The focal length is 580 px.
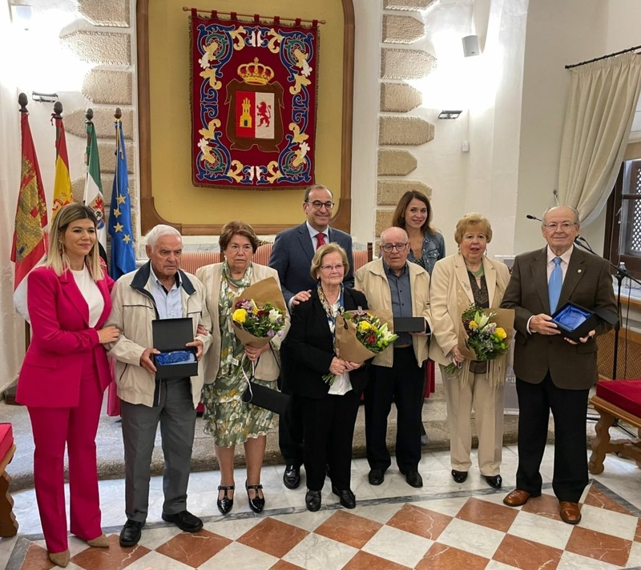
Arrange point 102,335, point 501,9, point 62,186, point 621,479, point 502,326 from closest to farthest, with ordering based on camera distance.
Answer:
point 102,335 → point 502,326 → point 621,479 → point 62,186 → point 501,9

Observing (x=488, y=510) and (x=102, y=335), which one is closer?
(x=102, y=335)

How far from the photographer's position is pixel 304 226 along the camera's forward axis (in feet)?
11.2

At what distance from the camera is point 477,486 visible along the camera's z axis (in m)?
3.43

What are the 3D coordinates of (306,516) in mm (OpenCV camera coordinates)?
(-74, 1230, 3068)

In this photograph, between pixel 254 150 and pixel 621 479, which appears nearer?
pixel 621 479

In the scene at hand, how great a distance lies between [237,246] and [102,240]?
2121 millimetres

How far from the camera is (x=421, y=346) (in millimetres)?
3209

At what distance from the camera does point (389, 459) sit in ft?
11.3

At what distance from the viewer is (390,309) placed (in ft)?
10.5

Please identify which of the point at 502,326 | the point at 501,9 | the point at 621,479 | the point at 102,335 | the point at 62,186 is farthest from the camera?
the point at 501,9

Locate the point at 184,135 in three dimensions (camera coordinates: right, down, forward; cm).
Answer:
(-125, -138, 533)

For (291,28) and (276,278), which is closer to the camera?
(276,278)

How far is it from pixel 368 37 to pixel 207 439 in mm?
3950

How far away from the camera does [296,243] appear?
3.34 m

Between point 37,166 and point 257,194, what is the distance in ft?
6.45

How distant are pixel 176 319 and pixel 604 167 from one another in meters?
4.14

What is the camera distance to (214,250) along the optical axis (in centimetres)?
539

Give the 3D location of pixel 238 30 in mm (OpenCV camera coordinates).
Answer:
(-734, -2274, 5172)

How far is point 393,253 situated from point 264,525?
158cm

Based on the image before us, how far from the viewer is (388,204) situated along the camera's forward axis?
222 inches

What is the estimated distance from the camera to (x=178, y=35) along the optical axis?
5.19m

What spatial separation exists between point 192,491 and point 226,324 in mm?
1131
